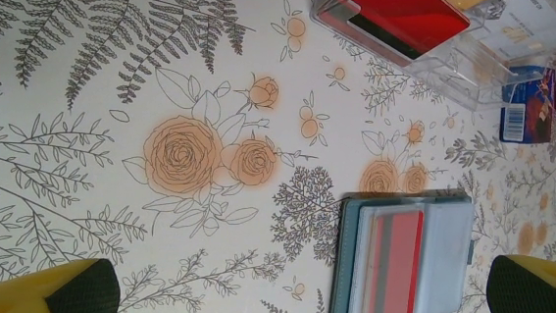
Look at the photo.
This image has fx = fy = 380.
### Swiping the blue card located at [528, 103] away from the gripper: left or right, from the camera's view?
Right.

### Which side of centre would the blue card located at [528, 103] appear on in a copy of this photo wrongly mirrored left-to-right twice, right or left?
Right.

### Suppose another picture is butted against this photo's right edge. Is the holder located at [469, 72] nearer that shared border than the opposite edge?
Yes.

